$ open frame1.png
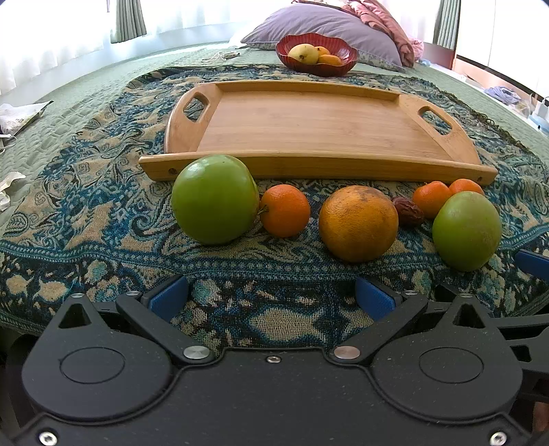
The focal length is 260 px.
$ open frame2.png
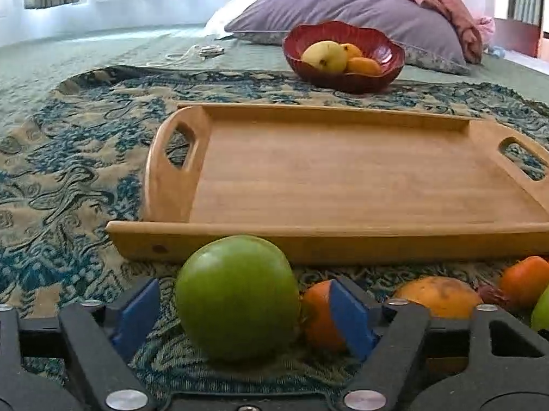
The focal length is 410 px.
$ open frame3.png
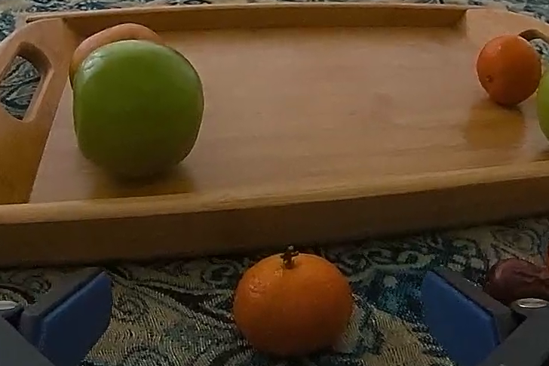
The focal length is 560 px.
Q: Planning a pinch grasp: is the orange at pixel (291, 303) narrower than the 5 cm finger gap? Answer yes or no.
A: yes
